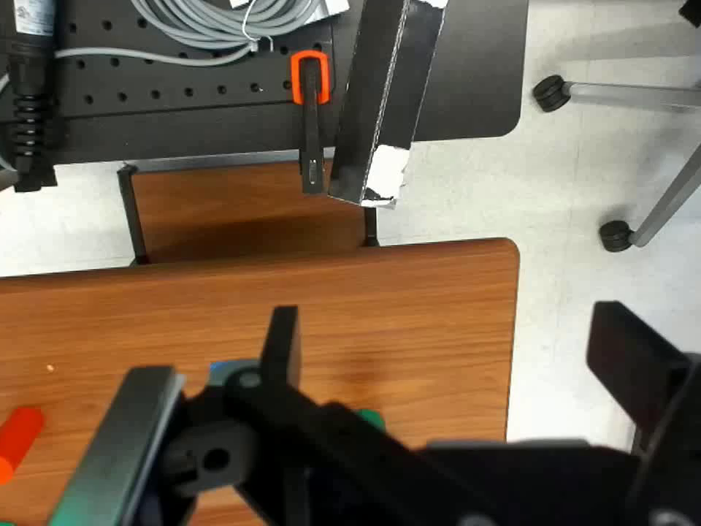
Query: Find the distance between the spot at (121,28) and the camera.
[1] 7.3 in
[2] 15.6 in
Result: [2]
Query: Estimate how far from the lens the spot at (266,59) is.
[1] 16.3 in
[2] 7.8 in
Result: [1]
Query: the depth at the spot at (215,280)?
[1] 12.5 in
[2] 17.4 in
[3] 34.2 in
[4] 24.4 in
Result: [2]
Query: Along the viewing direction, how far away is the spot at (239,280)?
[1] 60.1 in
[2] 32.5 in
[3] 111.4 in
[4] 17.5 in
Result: [4]
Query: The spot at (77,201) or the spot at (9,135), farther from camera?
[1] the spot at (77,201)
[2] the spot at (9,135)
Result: [1]
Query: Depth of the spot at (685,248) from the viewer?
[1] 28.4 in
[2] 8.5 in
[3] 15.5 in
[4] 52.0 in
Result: [4]
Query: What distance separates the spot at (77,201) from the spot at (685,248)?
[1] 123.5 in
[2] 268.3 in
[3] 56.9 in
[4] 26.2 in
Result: [3]
